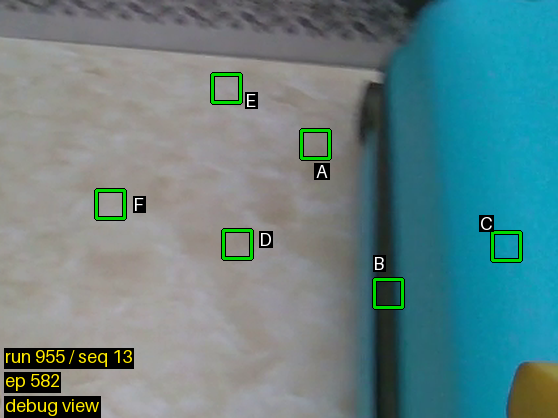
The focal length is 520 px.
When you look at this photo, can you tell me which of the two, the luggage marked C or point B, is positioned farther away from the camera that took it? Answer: Point B
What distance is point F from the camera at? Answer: 45.9 centimetres
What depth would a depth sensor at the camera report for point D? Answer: 45.1 centimetres
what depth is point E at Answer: 55.2 centimetres
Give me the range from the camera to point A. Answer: 52.2 centimetres
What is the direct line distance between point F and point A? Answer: 20.9 centimetres
